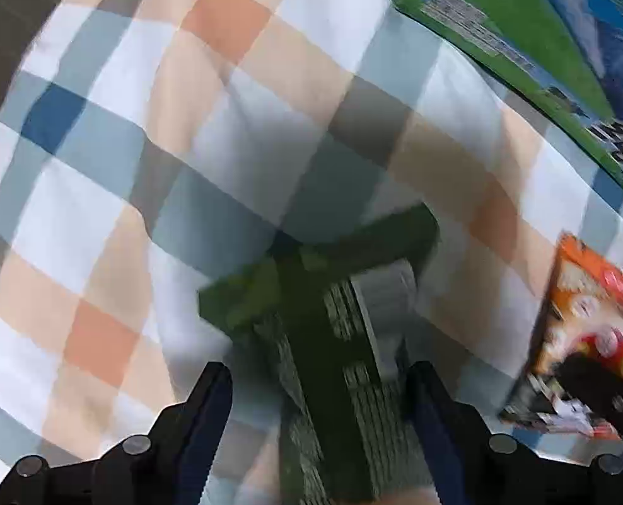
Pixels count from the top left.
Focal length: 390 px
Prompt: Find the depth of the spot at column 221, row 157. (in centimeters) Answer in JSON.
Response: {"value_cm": 14.3}

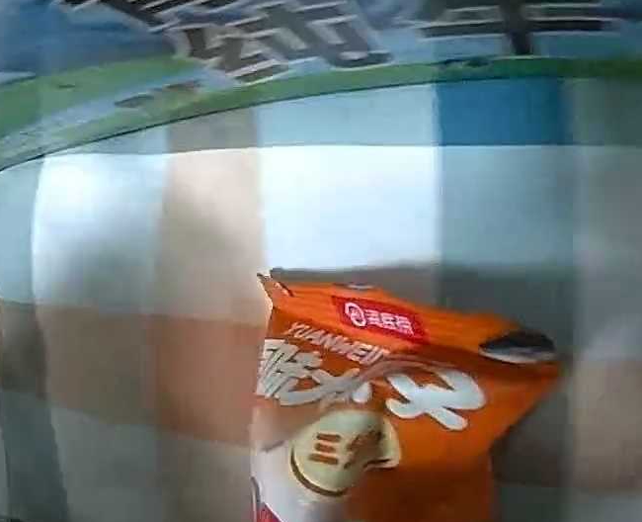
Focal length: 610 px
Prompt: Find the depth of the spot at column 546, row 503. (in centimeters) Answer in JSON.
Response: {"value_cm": 10.2}

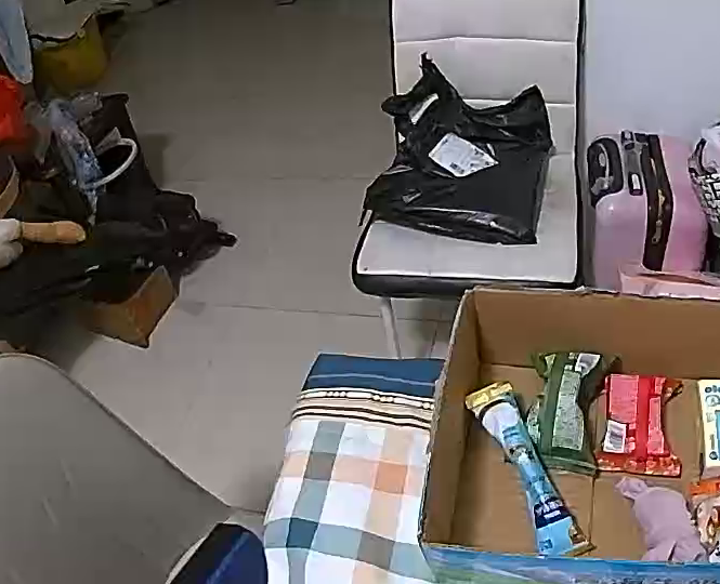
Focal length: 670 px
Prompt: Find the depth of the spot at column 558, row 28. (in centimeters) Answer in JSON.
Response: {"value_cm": 120.9}

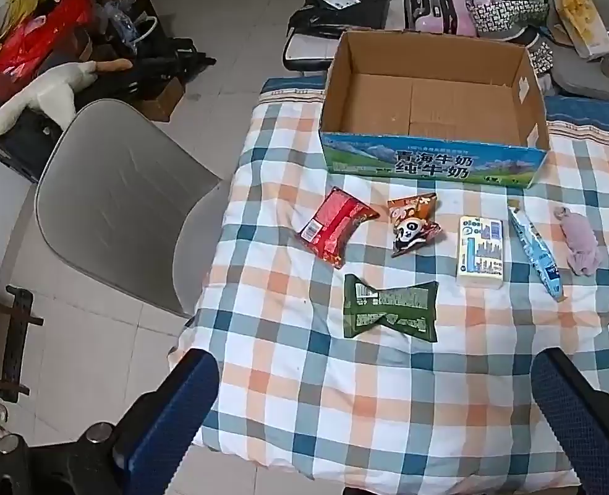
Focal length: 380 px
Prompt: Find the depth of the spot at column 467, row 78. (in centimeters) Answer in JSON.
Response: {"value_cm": 62.0}

